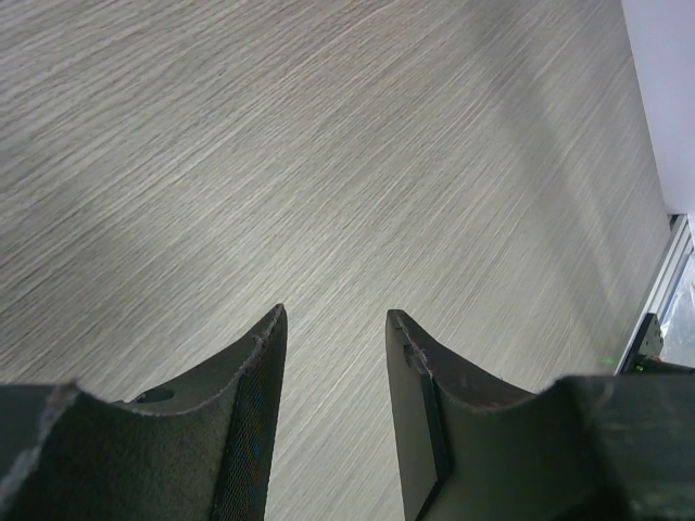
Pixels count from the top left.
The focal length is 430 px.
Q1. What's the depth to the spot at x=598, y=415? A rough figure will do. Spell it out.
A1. thirty-three millimetres

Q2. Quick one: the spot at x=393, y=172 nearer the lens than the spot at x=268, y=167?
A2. no

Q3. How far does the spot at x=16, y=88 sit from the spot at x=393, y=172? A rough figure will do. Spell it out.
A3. two hundred nine millimetres

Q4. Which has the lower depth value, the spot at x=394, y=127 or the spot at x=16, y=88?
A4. the spot at x=16, y=88

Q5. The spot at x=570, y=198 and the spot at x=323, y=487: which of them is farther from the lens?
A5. the spot at x=570, y=198

